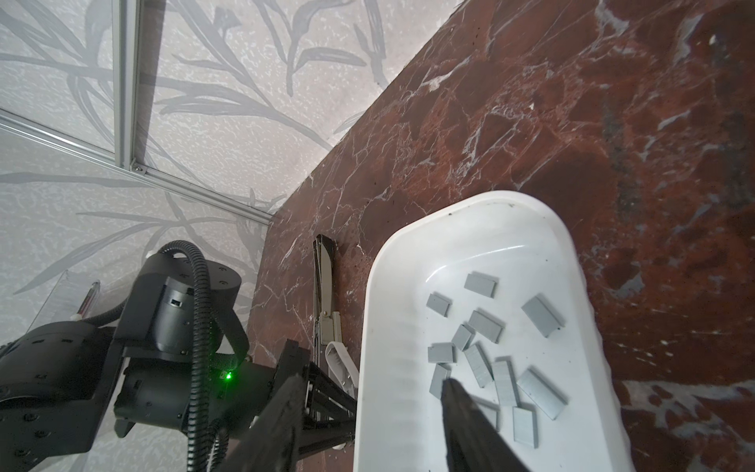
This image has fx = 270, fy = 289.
Q1. Moving the stapler so it sits at the tray seen at column 392, row 327: farther from the camera, or closer to the camera?
A1. Closer.

Q2. Spatially speaking, is the stapler on the right-hand side of the gripper? Yes or no?
A2. No.

Q3. Is the robot hand farther right than the tray seen at column 392, row 327? Yes or no?
A3. No.

